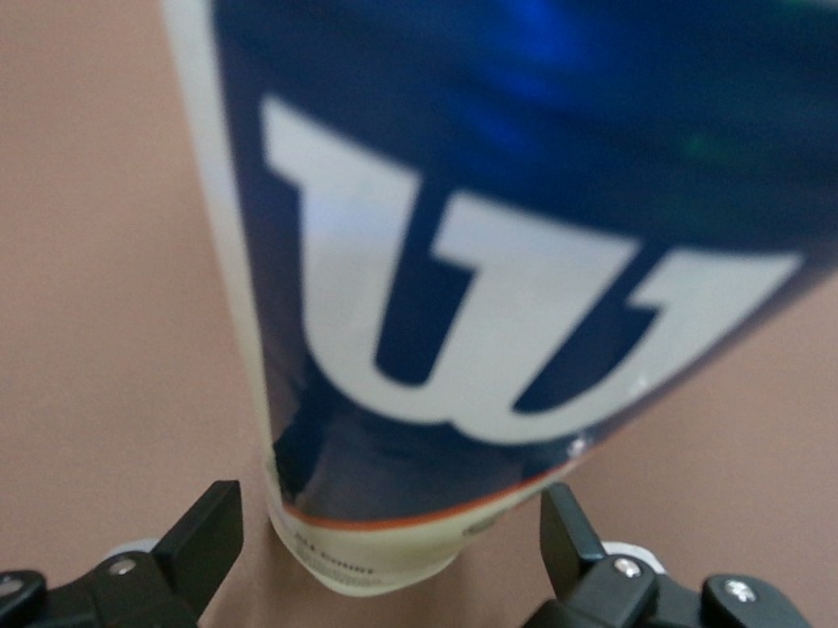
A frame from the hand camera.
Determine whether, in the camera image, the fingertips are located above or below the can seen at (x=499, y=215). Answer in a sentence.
In the camera image, the fingertips are below the can seen at (x=499, y=215).
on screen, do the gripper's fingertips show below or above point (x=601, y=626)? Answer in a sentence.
In the 2D image, the gripper's fingertips are above point (x=601, y=626).
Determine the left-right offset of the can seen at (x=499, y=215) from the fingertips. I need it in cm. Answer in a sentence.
The arm's lateral step to align the jaws with the can seen at (x=499, y=215) is 2.6 centimetres right.
